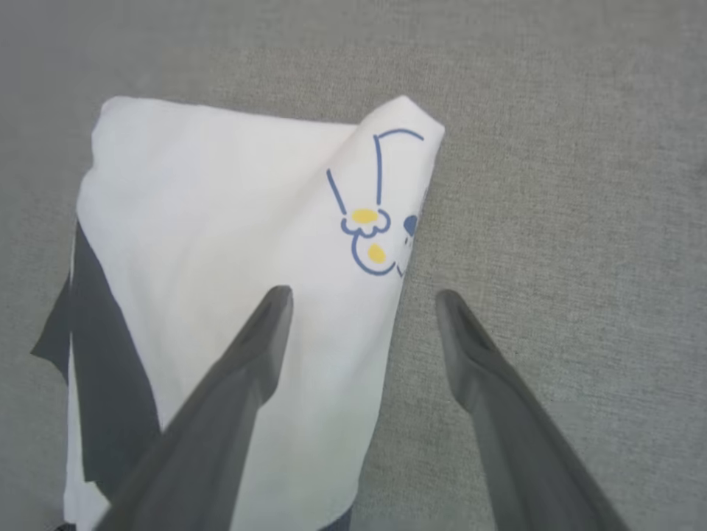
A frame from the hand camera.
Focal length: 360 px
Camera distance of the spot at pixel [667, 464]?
0.133 m
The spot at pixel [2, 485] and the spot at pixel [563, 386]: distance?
0.296 m
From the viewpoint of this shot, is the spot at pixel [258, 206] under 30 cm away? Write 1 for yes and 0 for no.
1
